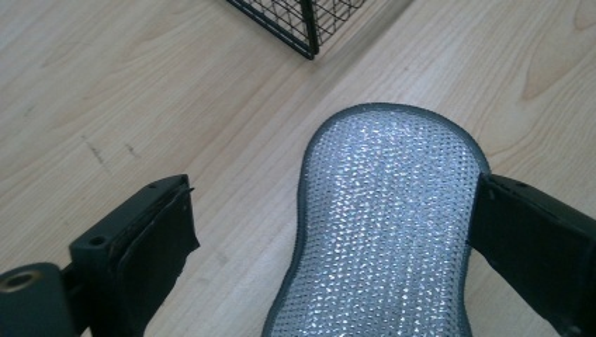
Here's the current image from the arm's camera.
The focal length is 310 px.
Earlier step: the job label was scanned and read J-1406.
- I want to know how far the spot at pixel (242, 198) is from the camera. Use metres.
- 0.188 m.
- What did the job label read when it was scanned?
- The job label read J-1406.
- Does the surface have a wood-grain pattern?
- Yes, the surface shows a light wood grain.
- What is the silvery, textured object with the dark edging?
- It looks like a scrubbing sponge or pad.
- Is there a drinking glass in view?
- No, there isn't.
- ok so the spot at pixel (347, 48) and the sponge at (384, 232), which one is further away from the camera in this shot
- The spot at pixel (347, 48).
